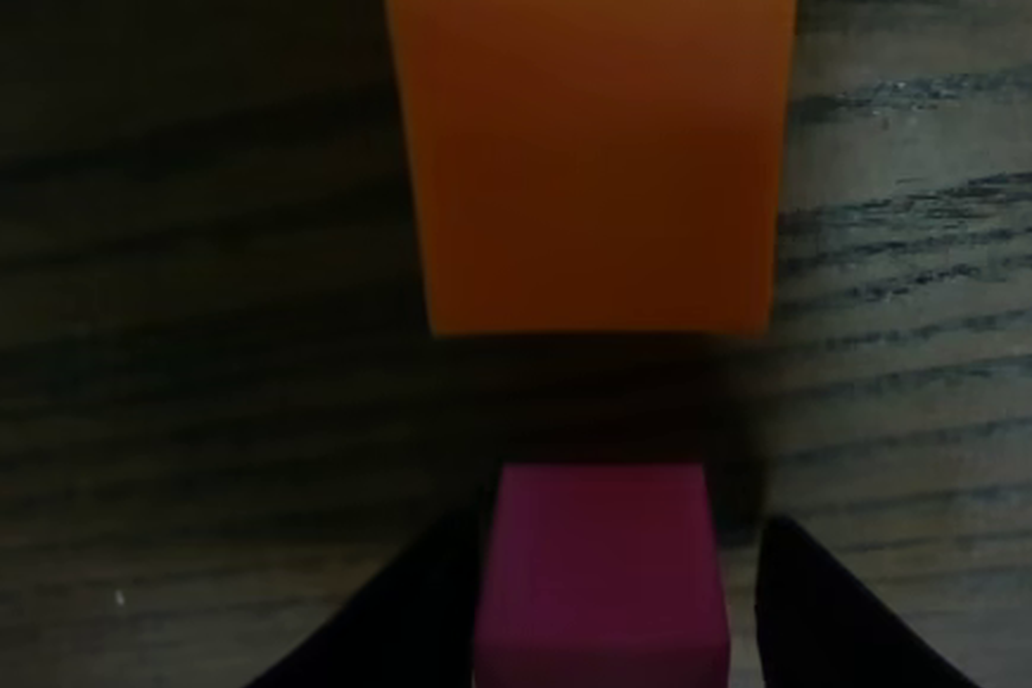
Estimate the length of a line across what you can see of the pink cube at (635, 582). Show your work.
Actual size ≈ 2.5 cm
Edge pixels: (485, 582), (720, 582)
Size in pixels = 720 − 485 = 235 px
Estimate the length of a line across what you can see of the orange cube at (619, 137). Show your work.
Actual size ≈ 2.6 cm
Edge pixels: (410, 139), (782, 136)
Size in pixels = √((782 − 410)² + (139 − 136)²) = 372 px
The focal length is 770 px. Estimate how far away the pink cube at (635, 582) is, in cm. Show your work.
Depth = focal length × actual size / size in pixels = 770 × 2.5 / 235 = 8.2 cm
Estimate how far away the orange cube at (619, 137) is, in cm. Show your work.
Depth = focal length × actual size / size in pixels = 770 × 2.6 / 372 = 5.4 cm
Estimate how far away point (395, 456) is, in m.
0.096
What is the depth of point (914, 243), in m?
0.084
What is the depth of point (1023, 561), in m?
0.104
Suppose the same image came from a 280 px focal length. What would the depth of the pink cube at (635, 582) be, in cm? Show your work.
Depth = focal length × actual size / size in pixels = 280 × 2.5 / 235 = 3.0 cm
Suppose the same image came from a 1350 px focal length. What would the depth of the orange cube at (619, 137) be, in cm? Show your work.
Depth = focal length × actual size / size in pixels = 1350 × 2.6 / 372 = 9.4 cm
